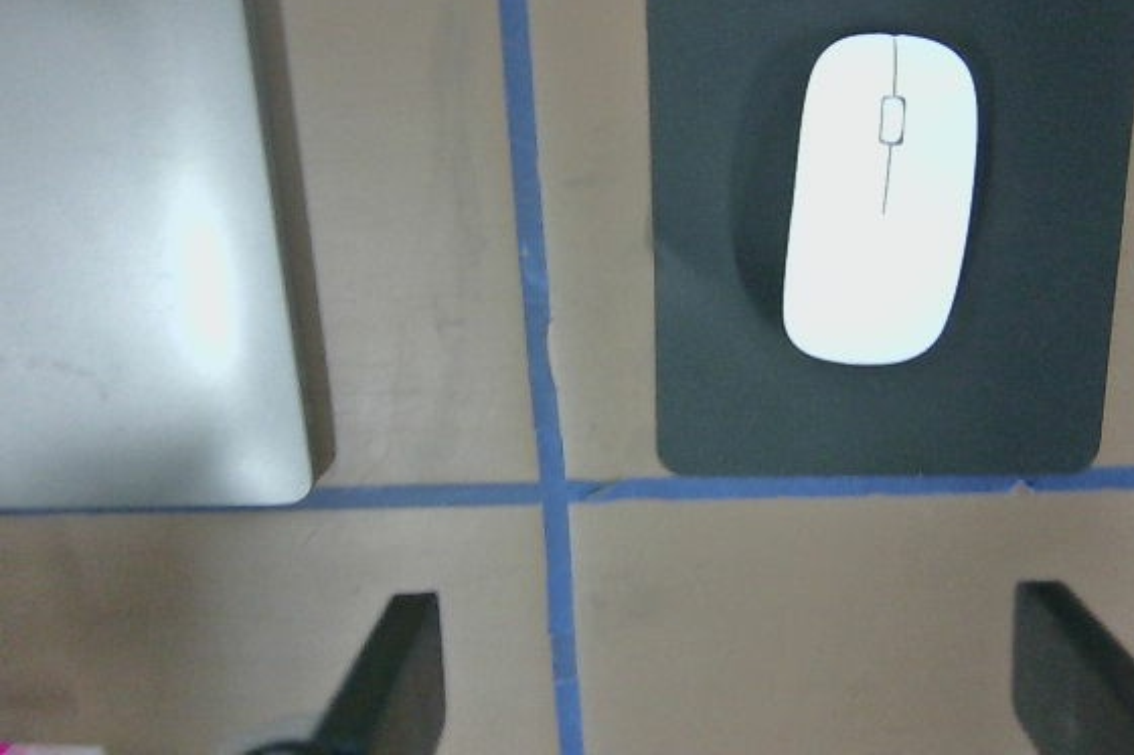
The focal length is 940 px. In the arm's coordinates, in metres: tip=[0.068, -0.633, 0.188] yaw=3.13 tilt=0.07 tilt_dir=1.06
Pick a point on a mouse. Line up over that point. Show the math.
Mouse: pixel (887, 118)
Spot straight below the gripper: (702, 338)
Error right in the picture ~ 0.060 m
Error up in the picture ~ 0.079 m
Picture right, in the arm's axes = (cos(yaw), sin(yaw)) = (cos(3.13), sin(3.13)) = (-1.000, 0.012)
Picture up, in the arm's axes = (-sin(yaw), cos(yaw)) = (-0.012, -1.000)
Move = error right * picture right + error up * picture up = 0.060 * (-1.000, 0.012) + 0.079 * (-0.012, -1.000) = (-0.061, -0.078) m
New position = tip + move = (0.068, -0.633) + (-0.061, -0.078) = (0.007, -0.711) m
Length of the move = sqrt((-0.061)**2 + (-0.078)**2) = 0.099 m
Lined up already (within 0.02 m)? 0.099 >= 0.02, so no
